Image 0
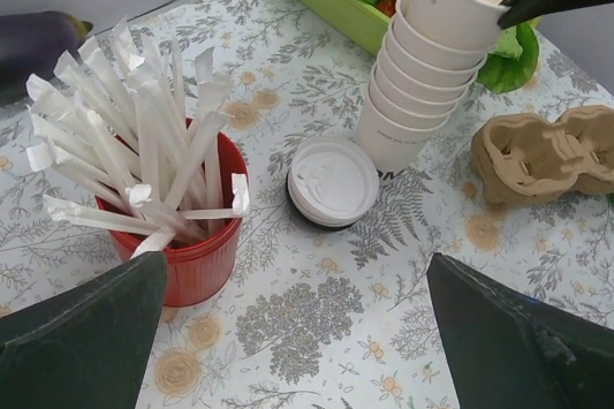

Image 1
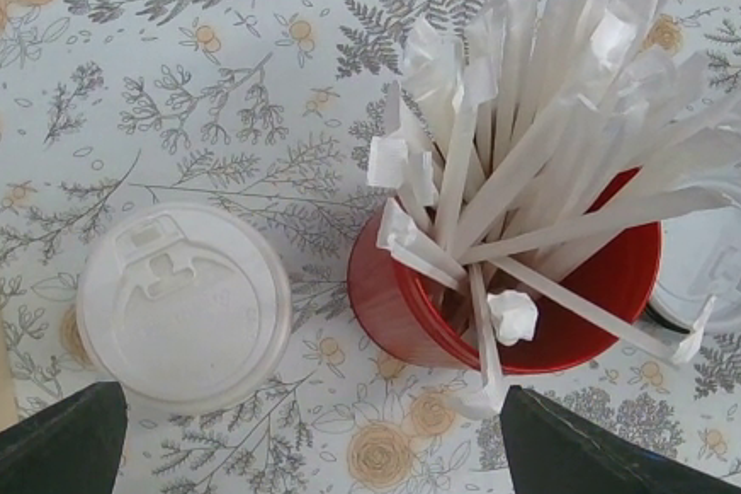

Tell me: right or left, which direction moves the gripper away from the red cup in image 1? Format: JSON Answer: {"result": "left"}
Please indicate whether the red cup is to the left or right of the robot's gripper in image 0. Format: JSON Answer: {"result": "left"}
